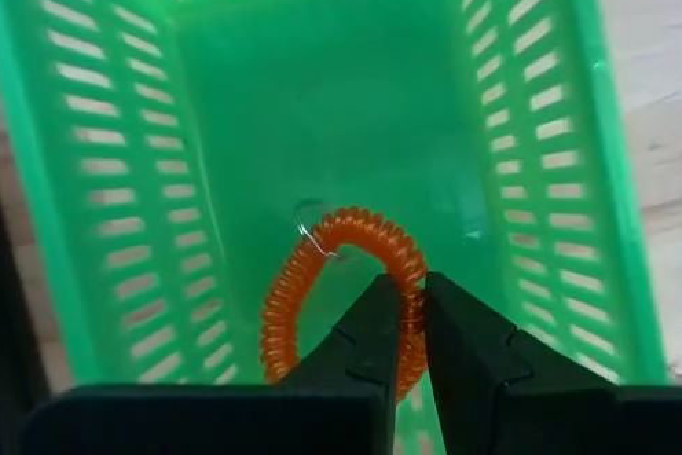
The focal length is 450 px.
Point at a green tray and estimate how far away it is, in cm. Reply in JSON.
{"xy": [227, 88], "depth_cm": 13.5}
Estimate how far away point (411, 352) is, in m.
0.102
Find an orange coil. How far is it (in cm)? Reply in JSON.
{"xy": [356, 227], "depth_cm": 11.2}
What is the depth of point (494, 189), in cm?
13.2
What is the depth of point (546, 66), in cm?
9.4
